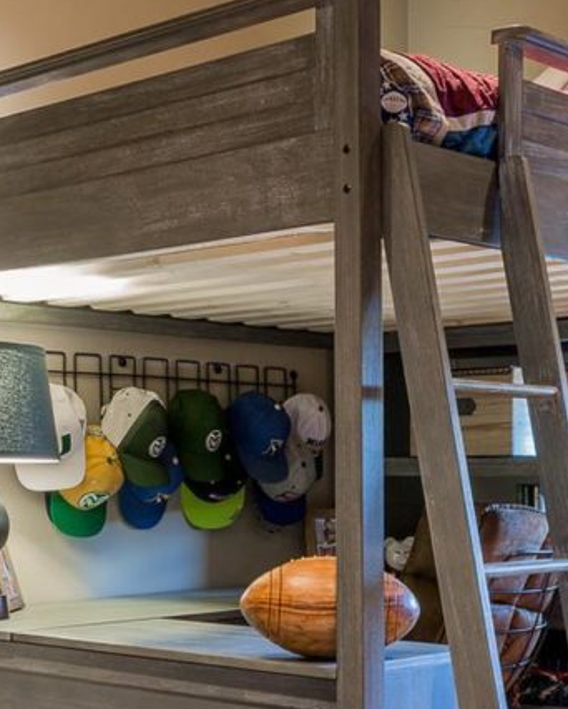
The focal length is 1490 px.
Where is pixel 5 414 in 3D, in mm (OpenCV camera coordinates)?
(-610, 130, 3251)

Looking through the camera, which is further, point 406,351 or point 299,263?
point 299,263

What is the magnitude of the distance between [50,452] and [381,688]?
114 cm

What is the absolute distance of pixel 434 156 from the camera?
268cm

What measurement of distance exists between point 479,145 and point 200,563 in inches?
77.0

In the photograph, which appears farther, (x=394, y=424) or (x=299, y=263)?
(x=394, y=424)

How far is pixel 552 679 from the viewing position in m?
4.29

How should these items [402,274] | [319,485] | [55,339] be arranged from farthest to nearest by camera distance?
[319,485] → [55,339] → [402,274]

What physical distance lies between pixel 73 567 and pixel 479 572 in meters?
1.78

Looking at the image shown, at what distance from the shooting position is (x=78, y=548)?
3.99 metres

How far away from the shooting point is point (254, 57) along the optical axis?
2725 mm

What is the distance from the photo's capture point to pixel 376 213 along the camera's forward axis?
2.57 meters

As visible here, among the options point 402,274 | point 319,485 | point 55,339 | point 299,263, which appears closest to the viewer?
point 402,274

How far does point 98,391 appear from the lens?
13.3 ft

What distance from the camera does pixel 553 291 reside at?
3.76 m

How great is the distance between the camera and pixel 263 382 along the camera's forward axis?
4.56 metres

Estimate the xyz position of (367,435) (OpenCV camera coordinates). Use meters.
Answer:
(0.14, 0.14, 2.52)

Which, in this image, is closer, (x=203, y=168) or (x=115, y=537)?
(x=203, y=168)

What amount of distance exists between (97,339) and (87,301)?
0.25 metres

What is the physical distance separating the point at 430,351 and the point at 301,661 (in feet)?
1.95

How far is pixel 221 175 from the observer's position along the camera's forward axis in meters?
2.75

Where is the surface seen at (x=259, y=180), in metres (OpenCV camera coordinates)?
(-0.04, -0.30, 2.69)

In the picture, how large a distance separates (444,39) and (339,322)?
9.23 feet
